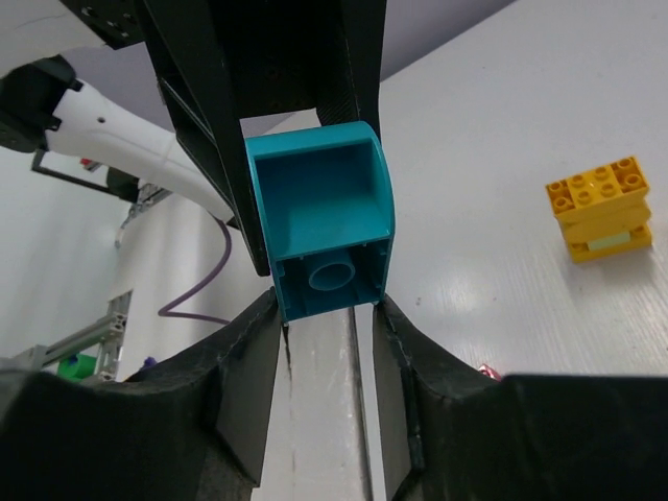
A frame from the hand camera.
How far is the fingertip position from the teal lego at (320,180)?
about 5.9 centimeters
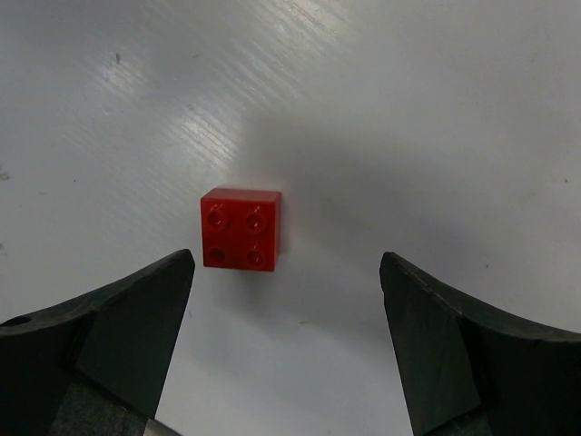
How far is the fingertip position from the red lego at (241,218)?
about 2.5 centimeters
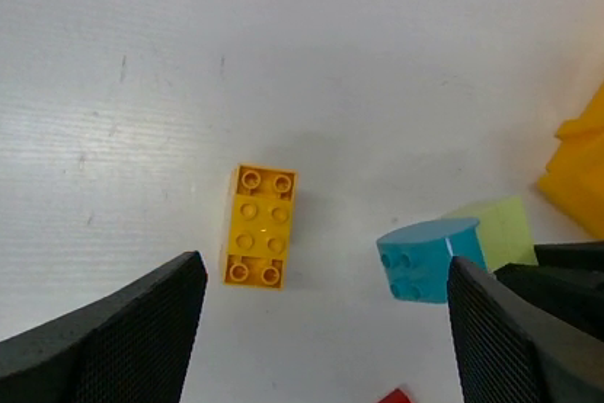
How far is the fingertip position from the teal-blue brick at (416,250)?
about 13.6 centimeters
